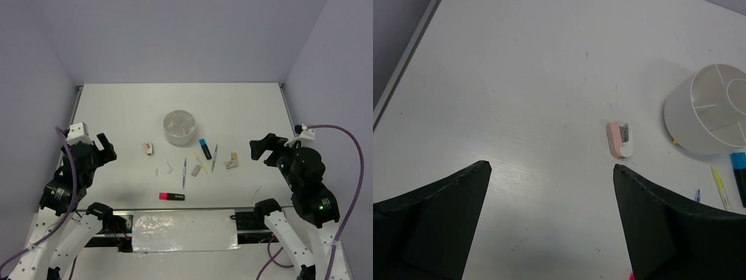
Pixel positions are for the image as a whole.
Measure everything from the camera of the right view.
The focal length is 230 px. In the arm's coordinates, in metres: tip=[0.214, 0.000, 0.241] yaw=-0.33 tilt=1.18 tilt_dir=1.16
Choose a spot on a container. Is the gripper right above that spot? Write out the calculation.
Container: pixel (711, 111)
Spot straight below the gripper: (528, 192)
Gap right in the image ≈ 0.287 m
Gap up in the image ≈ 0.131 m
Image right, in the arm's axes = (cos(yaw), sin(yaw)) = (cos(-0.33), sin(-0.33)) = (0.946, -0.324)
Image up, in the arm's axes = (-sin(yaw), cos(yaw)) = (0.324, 0.946)
Move = gap right × image right + gap up × image up = 0.287 × (0.946, -0.324) + 0.131 × (0.324, 0.946) = (0.314, 0.031) m
Goal = tip + move = (0.214, 0.000) + (0.314, 0.031) = (0.528, 0.031) m
Distance to move = √(0.314² + 0.031²) = 0.316 m
Lined up (within 0.02 m)? 0.316 ≥ 0.02, so no
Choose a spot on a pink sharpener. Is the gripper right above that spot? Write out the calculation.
Pink sharpener: pixel (619, 140)
Spot straight below the gripper: (528, 192)
Gap right in the image ≈ 0.149 m
Gap up in the image ≈ 0.089 m
Image right, in the arm's axes = (cos(yaw), sin(yaw)) = (cos(-0.33), sin(-0.33)) = (0.946, -0.324)
Image up, in the arm's axes = (-sin(yaw), cos(yaw)) = (0.324, 0.946)
Move = gap right × image right + gap up × image up = 0.149 × (0.946, -0.324) + 0.089 × (0.324, 0.946) = (0.170, 0.036) m
Goal = tip + move = (0.214, 0.000) + (0.170, 0.036) = (0.384, 0.036) m
Distance to move = √(0.170² + 0.036²) = 0.174 m
Lined up (within 0.02 m)? 0.174 ≥ 0.02, so no
